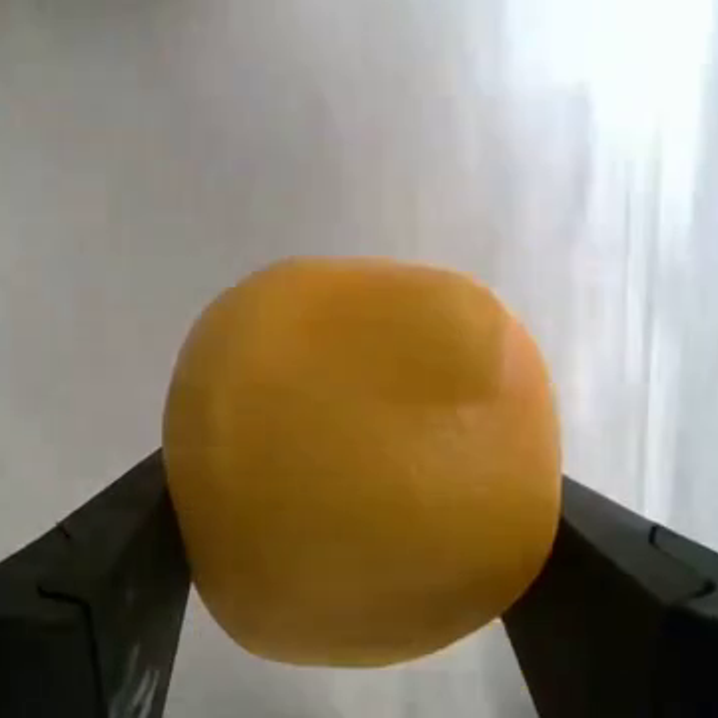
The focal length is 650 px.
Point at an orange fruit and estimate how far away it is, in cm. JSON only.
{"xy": [363, 459], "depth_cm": 7.0}
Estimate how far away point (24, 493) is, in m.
0.277
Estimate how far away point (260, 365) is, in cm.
7.3
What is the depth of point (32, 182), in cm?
22.1
